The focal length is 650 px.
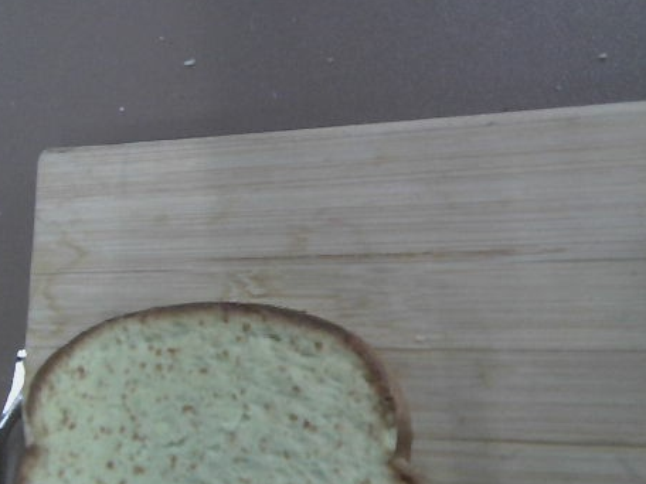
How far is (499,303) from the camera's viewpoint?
172 millimetres

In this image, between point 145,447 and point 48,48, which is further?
point 48,48

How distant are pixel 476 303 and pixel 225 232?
76 mm

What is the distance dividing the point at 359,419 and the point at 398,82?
0.342ft

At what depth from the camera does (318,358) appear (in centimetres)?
16.6

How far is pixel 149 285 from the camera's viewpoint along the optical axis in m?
0.200

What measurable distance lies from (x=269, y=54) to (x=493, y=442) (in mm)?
140

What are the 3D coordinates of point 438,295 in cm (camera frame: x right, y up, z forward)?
(3.1, -1.4, 17.7)

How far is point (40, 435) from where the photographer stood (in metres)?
0.181

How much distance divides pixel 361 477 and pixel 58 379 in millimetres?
86

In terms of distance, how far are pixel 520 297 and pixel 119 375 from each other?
108mm

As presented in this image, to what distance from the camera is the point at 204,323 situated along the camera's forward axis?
174 millimetres

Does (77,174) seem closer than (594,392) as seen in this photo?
No

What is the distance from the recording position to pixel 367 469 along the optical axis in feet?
0.529

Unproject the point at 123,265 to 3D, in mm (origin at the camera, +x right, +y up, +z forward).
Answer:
(-61, -7, 203)

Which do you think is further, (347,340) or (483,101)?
(483,101)

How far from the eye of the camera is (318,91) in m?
0.212

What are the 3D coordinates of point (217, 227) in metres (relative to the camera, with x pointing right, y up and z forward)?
(-0.032, 0.004, 0.197)

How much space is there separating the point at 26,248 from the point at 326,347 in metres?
0.127

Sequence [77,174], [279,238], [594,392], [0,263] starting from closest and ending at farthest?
[594,392] < [279,238] < [77,174] < [0,263]

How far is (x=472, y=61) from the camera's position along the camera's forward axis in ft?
0.654

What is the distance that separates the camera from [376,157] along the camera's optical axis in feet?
0.615

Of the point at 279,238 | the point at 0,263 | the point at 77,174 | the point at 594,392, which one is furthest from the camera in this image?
the point at 0,263
